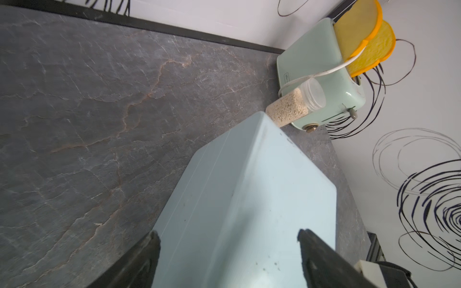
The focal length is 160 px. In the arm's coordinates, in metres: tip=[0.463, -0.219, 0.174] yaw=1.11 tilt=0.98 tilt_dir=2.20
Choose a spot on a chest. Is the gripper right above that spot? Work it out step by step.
Chest: at (249, 199)
Going straight down, the gripper lands at: (228, 236)
Gap right in the picture ≈ 0.017 m
Gap up in the picture ≈ 0.020 m
Picture right, in the arm's axes = (cos(yaw), sin(yaw)) = (cos(1.11), sin(1.11)) = (0.445, 0.896)
Picture up, in the arm's axes = (-sin(yaw), cos(yaw)) = (-0.896, 0.445)
Move = gap right × picture right + gap up × picture up = 0.017 × (0.445, 0.896) + 0.020 × (-0.896, 0.445) = (-0.010, 0.024) m
Target = tip + move = (0.463, -0.219) + (-0.010, 0.024) = (0.453, -0.195) m
Distance to move = √((-0.010)² + 0.024²) = 0.026 m
Lined up (within 0.02 m)? 0.026 ≥ 0.02, so no
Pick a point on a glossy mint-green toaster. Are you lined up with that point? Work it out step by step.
Glossy mint-green toaster: at (316, 62)
Going straight down, the gripper lands at: (228, 236)
Gap right in the picture ≈ 0.275 m
Gap up in the picture ≈ 0.319 m
Picture right, in the arm's axes = (cos(yaw), sin(yaw)) = (cos(1.11), sin(1.11)) = (0.445, 0.896)
Picture up, in the arm's axes = (-sin(yaw), cos(yaw)) = (-0.896, 0.445)
Move = gap right × picture right + gap up × picture up = 0.275 × (0.445, 0.896) + 0.319 × (-0.896, 0.445) = (-0.163, 0.388) m
Target = tip + move = (0.463, -0.219) + (-0.163, 0.388) = (0.300, 0.169) m
Distance to move = √((-0.163)² + 0.388²) = 0.421 m
Lined up (within 0.02 m)? 0.421 ≥ 0.02, so no
